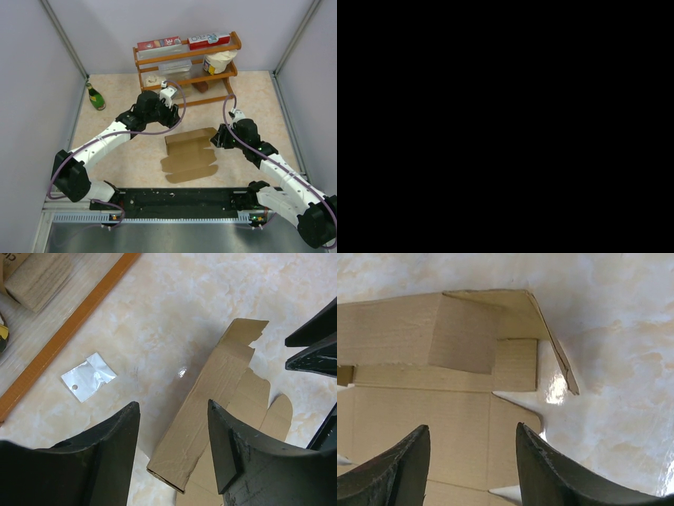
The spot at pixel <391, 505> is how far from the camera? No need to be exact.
3 inches
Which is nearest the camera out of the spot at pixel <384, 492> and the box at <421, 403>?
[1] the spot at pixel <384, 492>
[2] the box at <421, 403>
1
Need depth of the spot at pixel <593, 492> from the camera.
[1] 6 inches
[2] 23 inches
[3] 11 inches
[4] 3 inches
4
